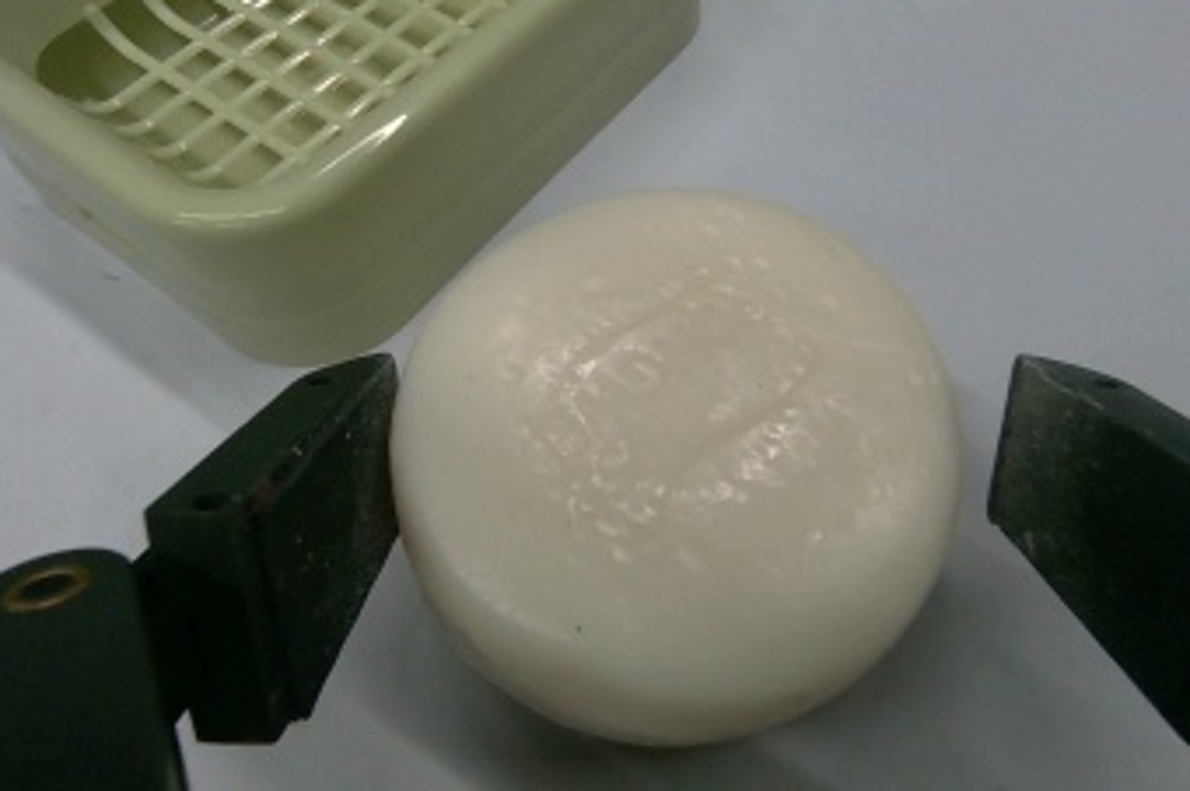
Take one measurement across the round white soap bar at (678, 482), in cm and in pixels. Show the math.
Physical size ≈ 6.3 cm
Opposite edges: (631, 196), (721, 735)
Size in pixels = √((721 - 631)² + (735 - 196)²) = 546 px
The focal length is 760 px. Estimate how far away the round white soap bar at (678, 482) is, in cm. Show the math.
Distance from the camera = focal length × physical size / size in pixels = 760 × 6.3 / 546 = 8.8 cm
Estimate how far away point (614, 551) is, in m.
0.077
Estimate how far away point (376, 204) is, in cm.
10.9
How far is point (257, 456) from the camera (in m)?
0.067
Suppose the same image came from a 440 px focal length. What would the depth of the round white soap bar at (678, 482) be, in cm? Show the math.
Distance from the camera = focal length × physical size / size in pixels = 440 × 6.3 / 546 = 5.1 cm
